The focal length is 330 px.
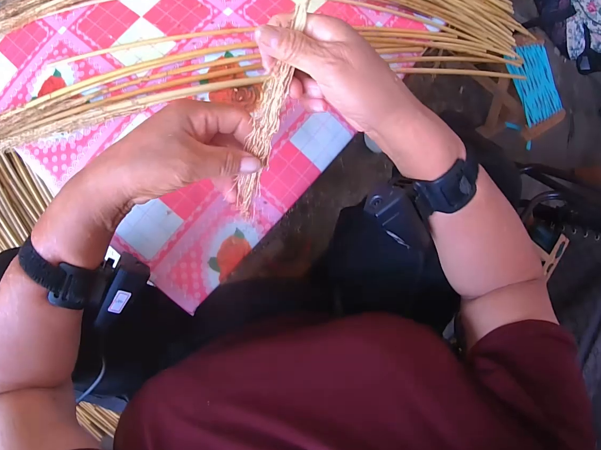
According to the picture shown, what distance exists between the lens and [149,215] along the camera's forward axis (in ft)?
1.08

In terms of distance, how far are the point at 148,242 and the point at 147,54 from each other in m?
0.22

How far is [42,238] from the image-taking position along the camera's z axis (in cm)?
17.8

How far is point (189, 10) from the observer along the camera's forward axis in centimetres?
31.3

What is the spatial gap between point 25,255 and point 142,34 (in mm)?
280

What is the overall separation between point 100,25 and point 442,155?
38.6 cm

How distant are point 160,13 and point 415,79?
67.6 cm

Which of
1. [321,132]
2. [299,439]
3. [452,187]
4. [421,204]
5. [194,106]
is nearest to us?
[299,439]

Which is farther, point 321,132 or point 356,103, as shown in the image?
point 321,132

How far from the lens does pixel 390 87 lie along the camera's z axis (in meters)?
0.19

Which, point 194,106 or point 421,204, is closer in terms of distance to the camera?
point 194,106

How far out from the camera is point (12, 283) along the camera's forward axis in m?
0.17

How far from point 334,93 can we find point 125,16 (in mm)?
291

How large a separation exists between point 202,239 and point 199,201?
0.140ft

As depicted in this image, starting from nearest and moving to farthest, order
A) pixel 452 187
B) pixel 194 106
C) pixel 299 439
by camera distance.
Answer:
pixel 299 439 < pixel 194 106 < pixel 452 187

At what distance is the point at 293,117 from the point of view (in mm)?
366

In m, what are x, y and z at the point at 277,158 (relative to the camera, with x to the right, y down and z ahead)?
(-0.025, -0.075, 0.367)

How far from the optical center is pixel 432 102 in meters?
0.81

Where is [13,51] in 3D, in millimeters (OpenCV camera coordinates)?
(-343, -220, 242)

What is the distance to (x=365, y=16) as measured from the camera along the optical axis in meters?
0.38

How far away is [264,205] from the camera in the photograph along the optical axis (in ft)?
1.21

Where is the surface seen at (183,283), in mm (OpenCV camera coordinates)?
(-132, 69, 355)

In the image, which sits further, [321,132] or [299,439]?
[321,132]
